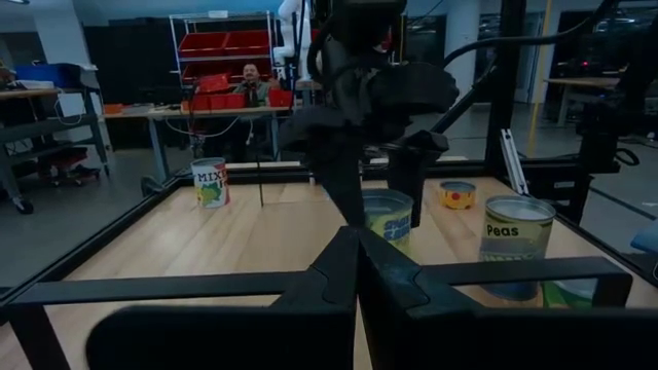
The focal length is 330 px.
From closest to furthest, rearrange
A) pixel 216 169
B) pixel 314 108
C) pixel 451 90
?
pixel 314 108
pixel 451 90
pixel 216 169

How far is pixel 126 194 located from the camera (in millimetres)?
3533

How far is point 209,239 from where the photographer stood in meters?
0.540

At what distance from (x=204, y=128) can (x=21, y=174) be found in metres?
2.214

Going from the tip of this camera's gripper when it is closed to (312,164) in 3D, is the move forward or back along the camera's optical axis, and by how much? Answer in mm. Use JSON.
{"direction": "forward", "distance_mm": 182}

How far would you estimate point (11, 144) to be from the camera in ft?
11.491

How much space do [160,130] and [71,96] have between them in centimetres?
120.6

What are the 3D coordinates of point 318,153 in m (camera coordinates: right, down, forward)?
(-0.011, -0.029, 0.283)

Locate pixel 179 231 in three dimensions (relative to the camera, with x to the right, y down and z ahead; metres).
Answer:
(-0.263, 0.076, 0.574)

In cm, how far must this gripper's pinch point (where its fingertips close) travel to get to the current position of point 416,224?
23.8

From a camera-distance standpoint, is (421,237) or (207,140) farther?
(207,140)

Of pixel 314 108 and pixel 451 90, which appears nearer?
pixel 314 108

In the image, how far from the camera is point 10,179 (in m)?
3.219

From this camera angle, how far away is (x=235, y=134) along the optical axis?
357.2 centimetres

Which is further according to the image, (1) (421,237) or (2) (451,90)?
(1) (421,237)

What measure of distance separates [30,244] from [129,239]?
9.370ft

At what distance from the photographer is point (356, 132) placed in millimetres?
292

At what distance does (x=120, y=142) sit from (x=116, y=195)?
6.460ft

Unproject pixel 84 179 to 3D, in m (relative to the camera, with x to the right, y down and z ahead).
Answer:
(-3.017, -0.106, 4.030)

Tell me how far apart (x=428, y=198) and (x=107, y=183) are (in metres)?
4.301

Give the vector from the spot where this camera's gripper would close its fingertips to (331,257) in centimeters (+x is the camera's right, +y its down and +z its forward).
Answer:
(-1.0, -0.2, -3.0)

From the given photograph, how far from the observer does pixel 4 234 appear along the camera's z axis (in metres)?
2.731

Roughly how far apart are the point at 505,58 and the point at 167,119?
3618 millimetres

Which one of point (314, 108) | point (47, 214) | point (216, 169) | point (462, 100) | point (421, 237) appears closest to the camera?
point (314, 108)

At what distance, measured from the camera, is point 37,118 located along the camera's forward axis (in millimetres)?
3563

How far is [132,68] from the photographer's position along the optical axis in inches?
166.45

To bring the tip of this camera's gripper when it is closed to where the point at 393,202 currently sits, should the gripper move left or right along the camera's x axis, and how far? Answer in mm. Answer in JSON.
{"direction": "right", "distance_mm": 47}
